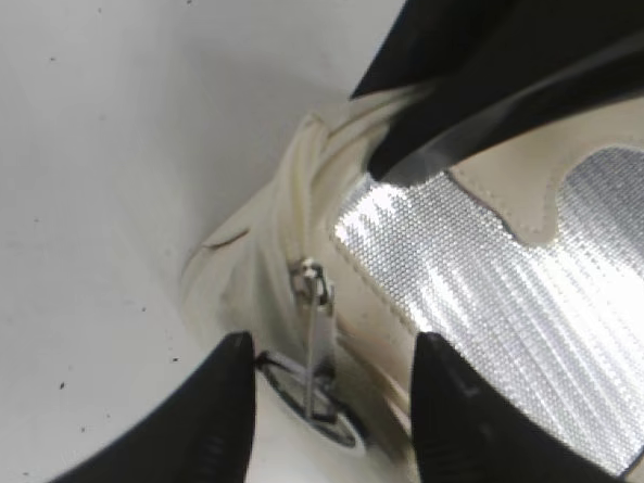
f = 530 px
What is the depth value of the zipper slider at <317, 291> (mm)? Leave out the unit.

116

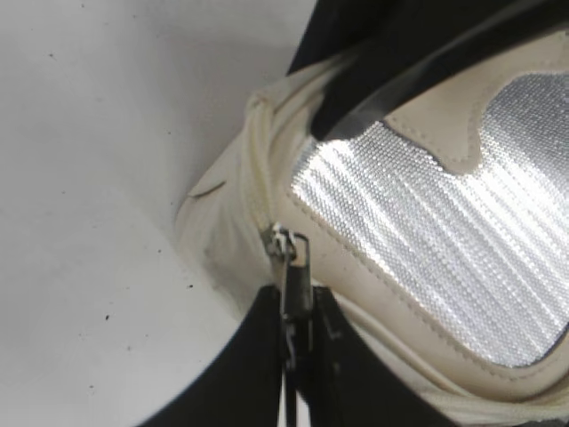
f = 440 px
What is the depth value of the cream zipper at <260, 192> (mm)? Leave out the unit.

111

